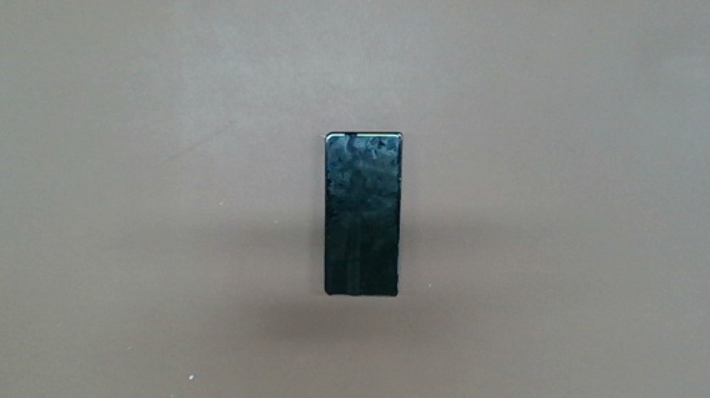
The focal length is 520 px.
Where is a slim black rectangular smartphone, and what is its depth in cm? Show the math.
Position in the image: (361, 160)
Edges: (360, 293), (363, 133)
Span in pixels = √((363 - 360)² + (293 - 133)²) = 160 px
True span ≈ 15.3 cm
Distance = focal length × true span / span in pixels = 520 × 15.3 / 160 = 49.7 cm
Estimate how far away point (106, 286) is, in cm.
51.1
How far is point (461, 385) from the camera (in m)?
0.531
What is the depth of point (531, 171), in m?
0.493
